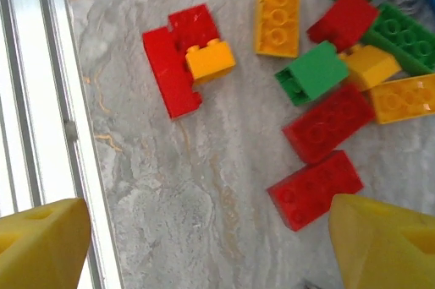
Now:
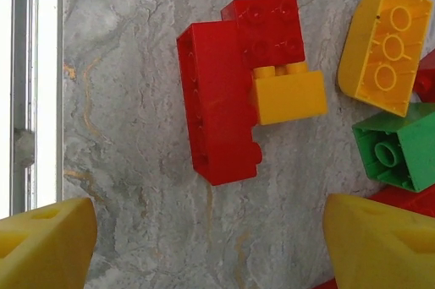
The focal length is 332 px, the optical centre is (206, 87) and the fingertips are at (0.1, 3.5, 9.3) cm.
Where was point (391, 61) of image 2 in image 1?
[279, 25]
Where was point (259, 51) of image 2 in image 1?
[187, 39]
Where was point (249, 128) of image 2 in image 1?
[188, 84]
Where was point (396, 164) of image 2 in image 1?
[300, 89]
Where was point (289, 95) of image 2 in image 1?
[208, 59]
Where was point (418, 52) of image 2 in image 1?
[297, 15]
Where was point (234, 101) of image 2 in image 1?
[174, 70]
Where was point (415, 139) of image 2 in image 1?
[301, 68]
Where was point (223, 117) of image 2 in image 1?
[170, 79]
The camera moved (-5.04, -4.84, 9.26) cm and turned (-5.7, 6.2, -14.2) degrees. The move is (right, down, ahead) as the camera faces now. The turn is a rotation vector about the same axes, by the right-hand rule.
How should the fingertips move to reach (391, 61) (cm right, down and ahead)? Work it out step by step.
Same point in image 1: (279, 25)
Lens distortion: small
With the camera's turn undone = (279, 25) rotated by (5.7, -6.2, 14.2) degrees = (260, 8)
Disparity in x = 260 - 391 = -131 px
Pixels from centre = 260 - 206 = 54 px
Depth = (focal length * move right - pixels from centre * move ahead) / disparity = (332 * (-5.04) - 54 * 9.26) / (-131) = (-1673.28 - 500.04) / (-131) = -2173.32 / (-131) = 16.6 cm
Right of the camera = (x - centre x) * depth / focal length = (391 - 206) * 16.6 / 332 = 9.3 cm
Down from the camera = (y - centre y) * depth / focal length = (61 - 87) * 16.6 / 332 = -1.3 cm
From the fingertips = (right, down, depth) - fingertips = (9.3, -1.3, 16.6) - (0.1, 3.5, 9.3) = (9.2, -4.8, 7.3) cm
Is that point where the fingertips would close? no
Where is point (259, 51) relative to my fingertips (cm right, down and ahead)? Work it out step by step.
Same point in image 1: (187, 39)
Lens distortion: small
With the camera's turn undone = (187, 39) rotated by (5.7, -6.2, 14.2) degrees = (167, -4)
Disparity in x = 167 - 259 = -92 px
Pixels from centre = 167 - 206 = -39 px
Depth = (focal length * move right - pixels from centre * move ahead) / disparity = (332 * (-5.04) - (-39) * 9.26) / (-92) = (-1673.28 - (-361.14)) / (-92) = -1312.14 / (-92) = 14.3 cm
Right of the camera = (x - centre x) * depth / focal length = (259 - 206) * 14.3 / 332 = 2.3 cm
Down from the camera = (y - centre y) * depth / focal length = (51 - 87) * 14.3 / 332 = -1.6 cm
From the fingertips = (right, down, depth) - fingertips = (2.3, -1.6, 14.3) - (0.1, 3.5, 9.3) = (2.2, -5.1, 5.0) cm
Is that point where the fingertips would close? no
